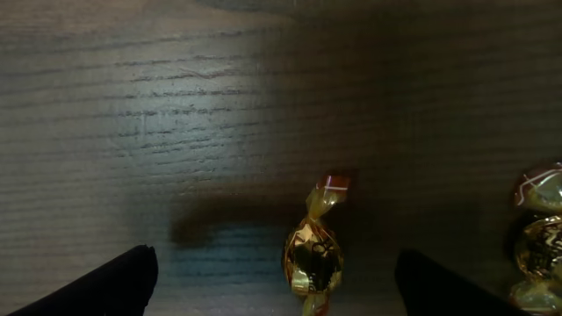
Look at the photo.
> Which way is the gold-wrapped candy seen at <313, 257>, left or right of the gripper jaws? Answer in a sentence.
For the gold-wrapped candy seen at <313, 257>, it's right.
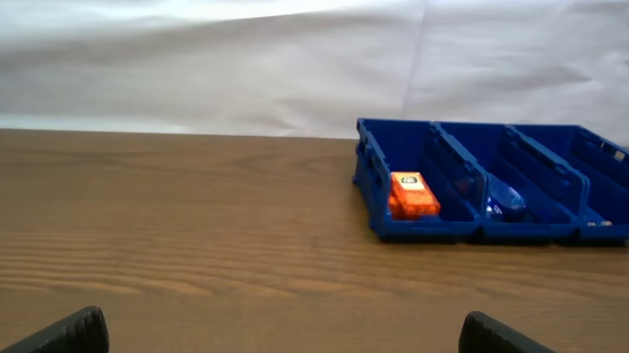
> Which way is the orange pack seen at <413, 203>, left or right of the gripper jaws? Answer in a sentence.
For the orange pack seen at <413, 203>, it's right.
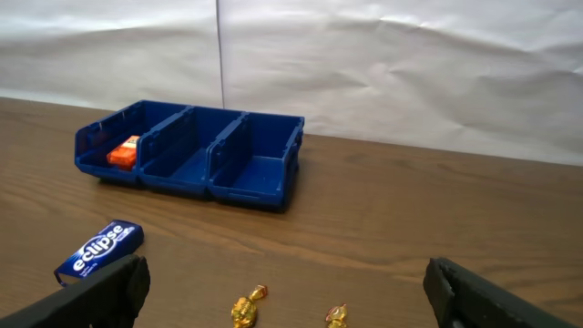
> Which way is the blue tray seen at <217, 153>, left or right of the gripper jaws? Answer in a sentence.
For the blue tray seen at <217, 153>, it's left.
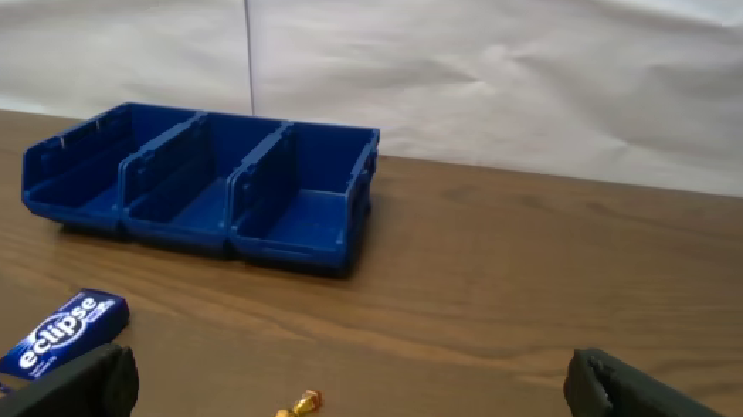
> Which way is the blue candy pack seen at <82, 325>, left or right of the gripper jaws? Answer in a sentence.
For the blue candy pack seen at <82, 325>, it's left.
